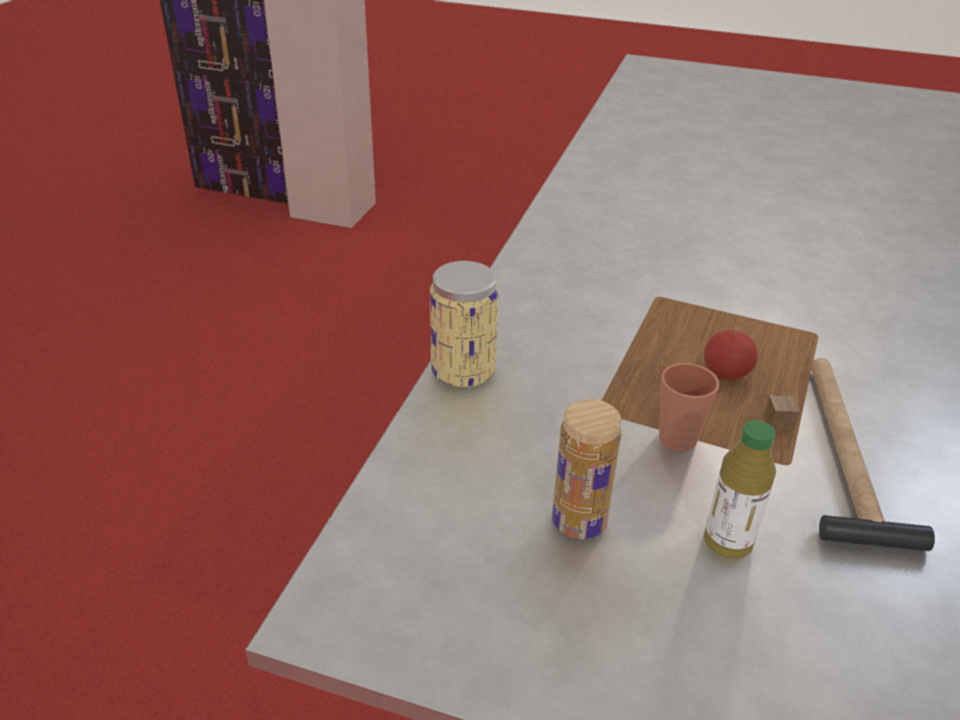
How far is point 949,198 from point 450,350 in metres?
1.107

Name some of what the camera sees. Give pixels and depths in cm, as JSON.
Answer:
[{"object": "block", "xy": [782, 412], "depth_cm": 105.3}, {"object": "bottle", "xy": [742, 492], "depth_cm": 84.6}]

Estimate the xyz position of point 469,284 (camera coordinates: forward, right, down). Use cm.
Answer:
(105.2, -1.3, -9.2)

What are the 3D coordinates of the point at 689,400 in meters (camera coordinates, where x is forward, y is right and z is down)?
(0.976, 0.238, 0.046)

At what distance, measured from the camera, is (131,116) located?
3.806 metres

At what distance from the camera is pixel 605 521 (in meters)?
0.912

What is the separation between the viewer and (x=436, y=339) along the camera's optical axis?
109.4cm

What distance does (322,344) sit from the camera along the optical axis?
243.6cm

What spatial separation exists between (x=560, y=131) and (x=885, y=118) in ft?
6.414

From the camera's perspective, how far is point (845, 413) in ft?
3.478

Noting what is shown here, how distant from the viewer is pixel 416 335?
8.144 ft

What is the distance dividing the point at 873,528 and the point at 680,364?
273 millimetres

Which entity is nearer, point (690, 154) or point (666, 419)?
point (666, 419)

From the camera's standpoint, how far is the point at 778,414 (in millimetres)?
1055

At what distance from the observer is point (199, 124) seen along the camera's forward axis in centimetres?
306.8

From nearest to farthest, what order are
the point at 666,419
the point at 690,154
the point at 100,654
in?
the point at 666,419 < the point at 100,654 < the point at 690,154

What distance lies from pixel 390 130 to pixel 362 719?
276.2cm

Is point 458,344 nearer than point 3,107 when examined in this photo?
Yes
